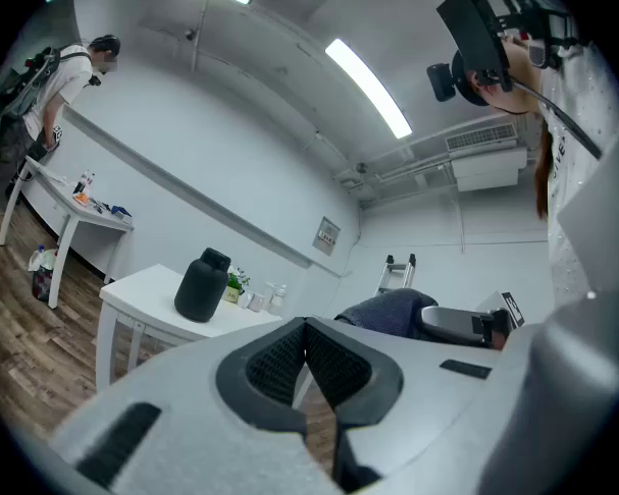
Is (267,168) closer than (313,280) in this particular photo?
Yes

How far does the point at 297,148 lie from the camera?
2.296 metres

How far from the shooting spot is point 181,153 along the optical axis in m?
1.343

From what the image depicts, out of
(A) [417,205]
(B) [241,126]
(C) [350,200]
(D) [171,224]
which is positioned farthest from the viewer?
(C) [350,200]

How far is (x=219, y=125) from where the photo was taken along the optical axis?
5.167ft

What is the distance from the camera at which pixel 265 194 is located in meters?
2.017

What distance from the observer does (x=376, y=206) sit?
120.02 inches

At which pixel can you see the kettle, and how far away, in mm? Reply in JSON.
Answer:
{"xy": [202, 285], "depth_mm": 397}

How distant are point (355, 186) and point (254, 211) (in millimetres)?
1951

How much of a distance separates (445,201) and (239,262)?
3250 mm

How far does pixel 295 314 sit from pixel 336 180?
2.517 meters

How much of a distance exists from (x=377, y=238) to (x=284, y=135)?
94.97 inches

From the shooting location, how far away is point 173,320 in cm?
31.6

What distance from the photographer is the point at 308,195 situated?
2436 mm

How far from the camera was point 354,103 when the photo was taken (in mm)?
1587

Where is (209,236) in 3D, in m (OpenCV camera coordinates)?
(-1.245, -0.128, 1.706)

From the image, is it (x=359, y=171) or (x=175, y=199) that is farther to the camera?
(x=359, y=171)

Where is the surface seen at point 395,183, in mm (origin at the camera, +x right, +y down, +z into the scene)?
(1633, -1197, 2588)
